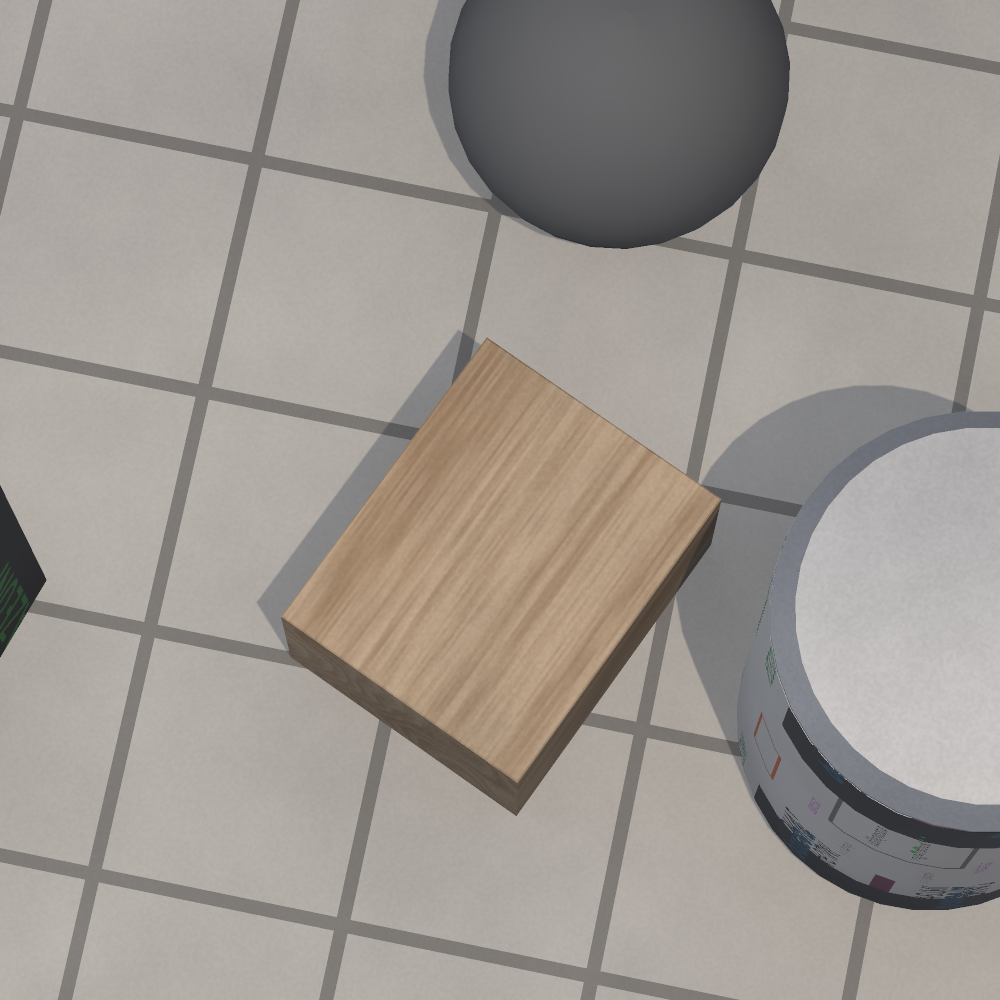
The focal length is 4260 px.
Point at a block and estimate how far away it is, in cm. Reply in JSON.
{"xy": [501, 575], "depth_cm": 80.1}
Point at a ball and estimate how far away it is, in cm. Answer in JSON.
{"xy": [618, 110], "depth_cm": 79.9}
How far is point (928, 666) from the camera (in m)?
0.727
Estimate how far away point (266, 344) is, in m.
0.853
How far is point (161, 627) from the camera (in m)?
0.840
